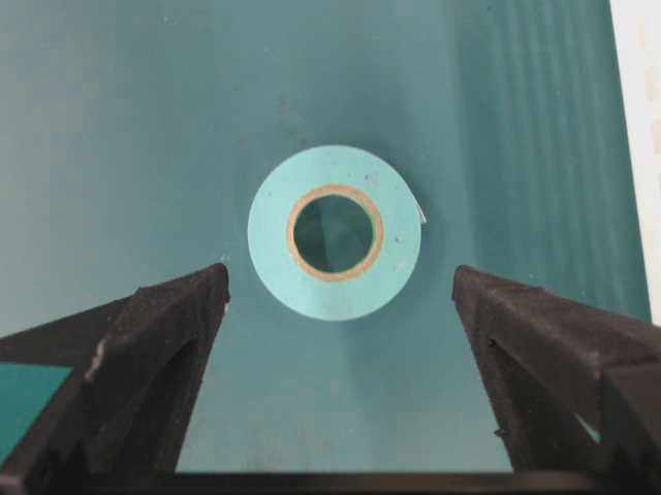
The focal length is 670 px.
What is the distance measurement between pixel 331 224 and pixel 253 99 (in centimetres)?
4.8

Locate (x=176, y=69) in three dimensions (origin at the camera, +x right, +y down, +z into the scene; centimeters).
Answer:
(-4.9, -6.1, 21.9)

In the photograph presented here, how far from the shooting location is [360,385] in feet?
0.719

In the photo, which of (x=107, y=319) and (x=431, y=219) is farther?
(x=431, y=219)

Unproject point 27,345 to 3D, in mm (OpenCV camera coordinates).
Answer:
(-43, 13, 96)

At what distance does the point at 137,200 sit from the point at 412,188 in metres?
0.090

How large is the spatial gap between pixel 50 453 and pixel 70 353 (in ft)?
0.063

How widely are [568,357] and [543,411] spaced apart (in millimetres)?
31

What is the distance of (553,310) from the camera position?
115 mm

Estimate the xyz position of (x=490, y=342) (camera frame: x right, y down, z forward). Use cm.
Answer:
(3.2, 1.7, 13.3)

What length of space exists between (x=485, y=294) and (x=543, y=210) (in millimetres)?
101

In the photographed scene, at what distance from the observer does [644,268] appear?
8.68 inches

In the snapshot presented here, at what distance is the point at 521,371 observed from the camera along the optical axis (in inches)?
5.07

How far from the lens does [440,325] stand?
0.220 m

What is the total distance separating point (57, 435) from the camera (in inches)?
3.07

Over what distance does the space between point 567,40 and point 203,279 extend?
15.5 centimetres

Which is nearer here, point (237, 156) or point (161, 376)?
point (161, 376)

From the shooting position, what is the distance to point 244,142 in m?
0.219

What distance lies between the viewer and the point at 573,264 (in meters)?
0.221

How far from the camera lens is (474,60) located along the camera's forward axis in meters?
0.221
